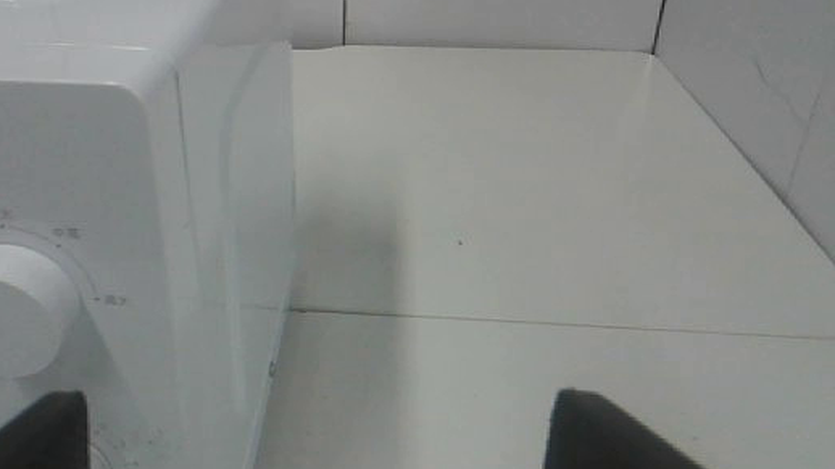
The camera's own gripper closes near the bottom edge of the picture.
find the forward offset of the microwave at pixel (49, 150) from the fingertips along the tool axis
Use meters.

0.117 meters.

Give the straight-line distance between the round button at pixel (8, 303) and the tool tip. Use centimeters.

14.0 centimeters.

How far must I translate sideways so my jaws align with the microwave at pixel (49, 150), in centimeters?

7.2 centimeters to the left.

